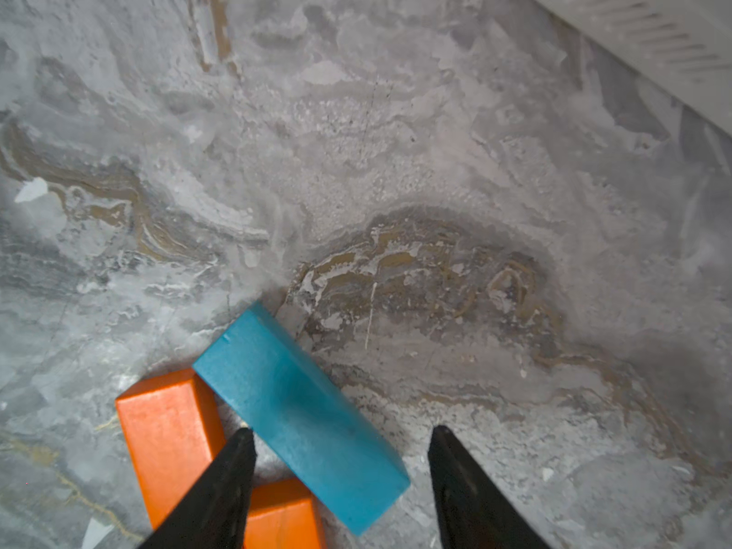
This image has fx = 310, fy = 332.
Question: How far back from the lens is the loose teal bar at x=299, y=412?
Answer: Roughly 11.4 cm from the viewpoint.

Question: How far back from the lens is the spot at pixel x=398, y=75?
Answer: Roughly 12.2 cm from the viewpoint.

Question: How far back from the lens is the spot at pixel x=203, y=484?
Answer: Roughly 6.9 cm from the viewpoint.

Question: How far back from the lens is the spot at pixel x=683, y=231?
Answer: Roughly 14.6 cm from the viewpoint.

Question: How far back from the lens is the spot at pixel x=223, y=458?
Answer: Roughly 7.7 cm from the viewpoint.

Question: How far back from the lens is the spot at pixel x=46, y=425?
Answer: Roughly 11.4 cm from the viewpoint.

